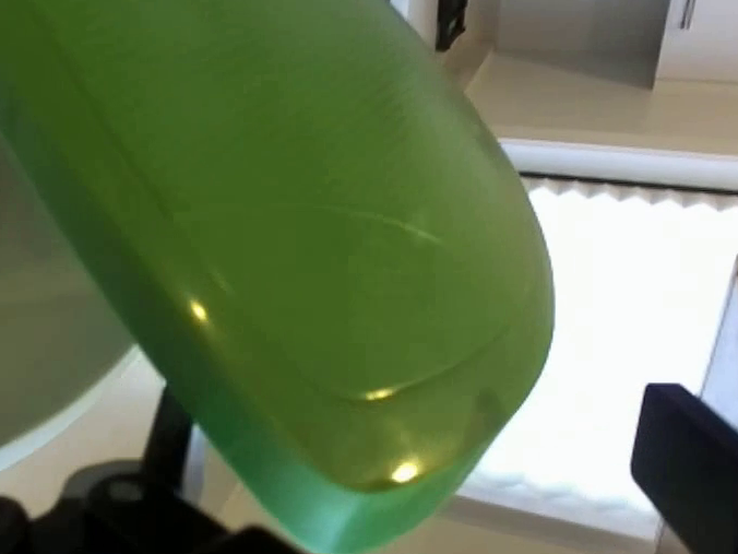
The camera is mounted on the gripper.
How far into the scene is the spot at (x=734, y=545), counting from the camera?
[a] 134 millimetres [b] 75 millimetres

a

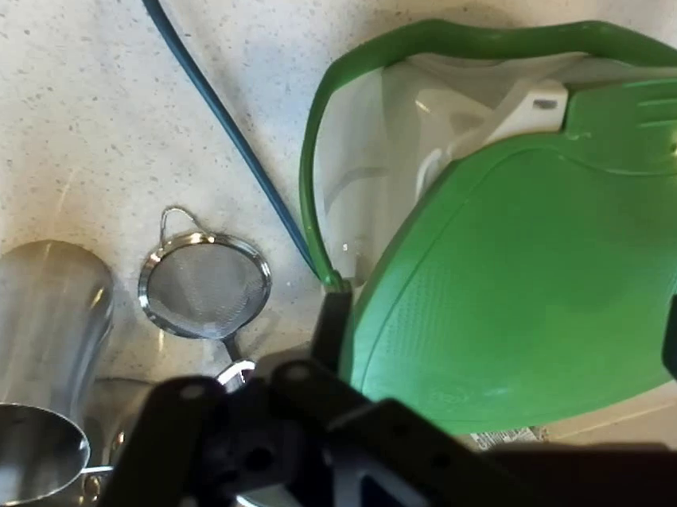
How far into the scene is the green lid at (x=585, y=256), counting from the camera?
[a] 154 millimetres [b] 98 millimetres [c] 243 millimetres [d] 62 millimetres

c

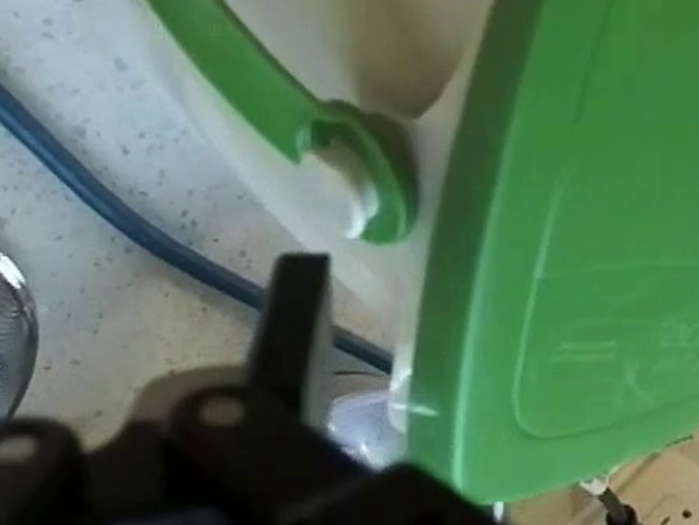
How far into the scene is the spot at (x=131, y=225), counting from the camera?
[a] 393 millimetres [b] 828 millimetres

a

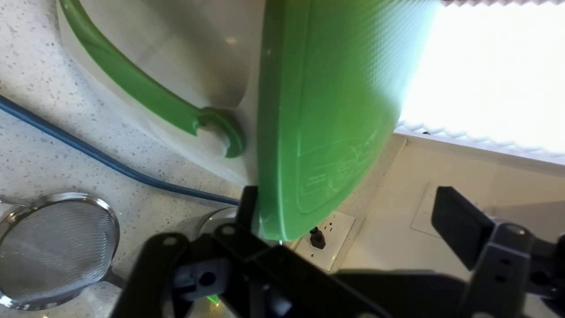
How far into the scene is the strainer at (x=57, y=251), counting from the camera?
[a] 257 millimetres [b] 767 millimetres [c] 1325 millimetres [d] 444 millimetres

a

